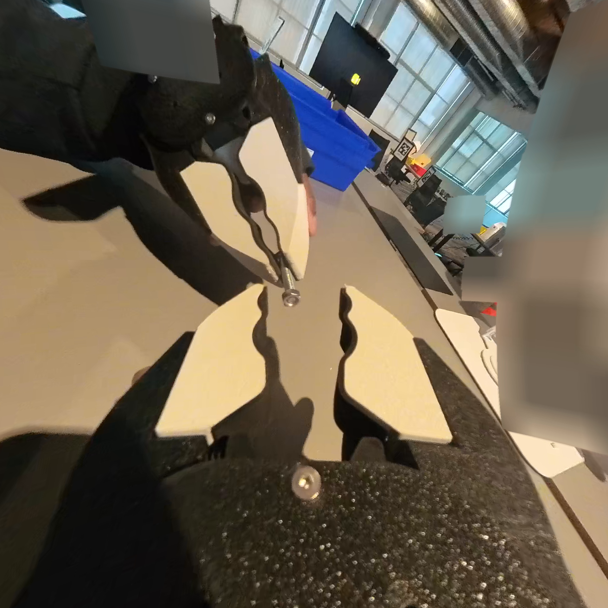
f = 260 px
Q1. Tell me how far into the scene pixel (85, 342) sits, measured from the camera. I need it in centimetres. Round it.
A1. 14cm.

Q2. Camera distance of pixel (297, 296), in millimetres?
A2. 141mm.

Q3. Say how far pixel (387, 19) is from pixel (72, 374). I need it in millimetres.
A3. 7264mm.

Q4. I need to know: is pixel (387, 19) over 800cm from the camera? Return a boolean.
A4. False

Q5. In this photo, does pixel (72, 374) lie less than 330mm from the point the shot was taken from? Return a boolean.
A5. True

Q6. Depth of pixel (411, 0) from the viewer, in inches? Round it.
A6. 171in.

